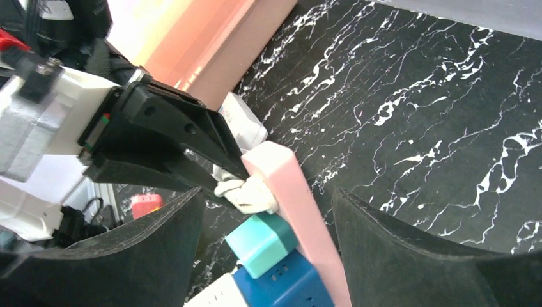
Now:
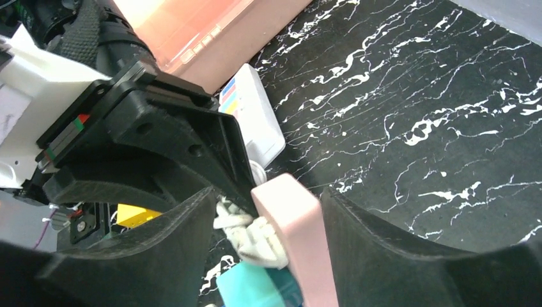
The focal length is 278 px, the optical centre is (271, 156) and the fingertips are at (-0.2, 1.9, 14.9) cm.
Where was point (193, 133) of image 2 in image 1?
[187, 117]
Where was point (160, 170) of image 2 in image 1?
[167, 159]
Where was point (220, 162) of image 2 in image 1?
[211, 139]
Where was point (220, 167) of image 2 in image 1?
[212, 142]
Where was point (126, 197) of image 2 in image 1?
[145, 176]
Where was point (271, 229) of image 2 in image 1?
[259, 179]
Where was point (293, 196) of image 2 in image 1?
[276, 153]
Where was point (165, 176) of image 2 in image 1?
[172, 162]
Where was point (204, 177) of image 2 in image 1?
[200, 151]
